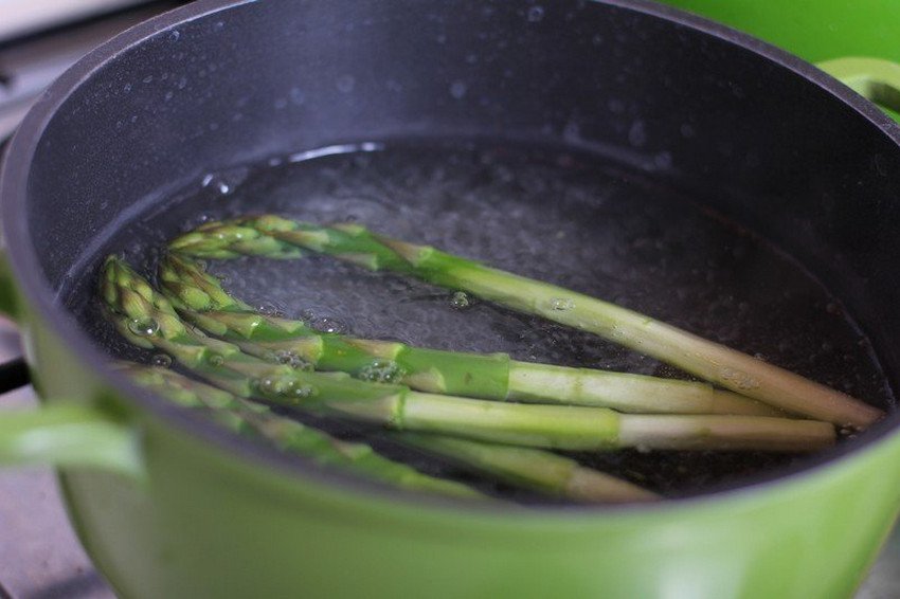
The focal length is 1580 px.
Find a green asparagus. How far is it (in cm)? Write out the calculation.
Location: (429, 410)
Endpoints: (117, 325), (831, 441)
Span in the image = sqrt((831 - 117)**2 + (441 - 325)**2) = 723 px
Actual span ~ 17.5 cm
Depth = focal length * actual span / span in the image = 1580 * 17.5 / 723 = 38.2 cm
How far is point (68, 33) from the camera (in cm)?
53.3
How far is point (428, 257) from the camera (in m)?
0.431
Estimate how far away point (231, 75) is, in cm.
45.5
